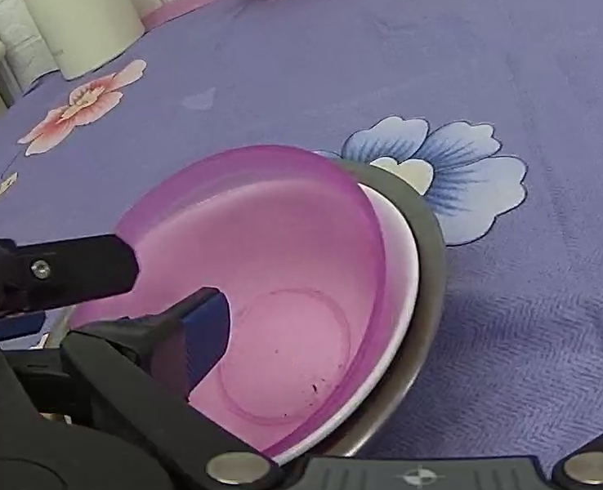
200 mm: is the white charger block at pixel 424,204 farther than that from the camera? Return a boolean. not in the image
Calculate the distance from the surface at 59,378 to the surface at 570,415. 129 mm
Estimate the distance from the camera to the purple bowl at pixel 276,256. 159 mm
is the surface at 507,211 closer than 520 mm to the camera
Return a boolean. true
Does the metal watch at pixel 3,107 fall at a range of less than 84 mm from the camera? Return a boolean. not found
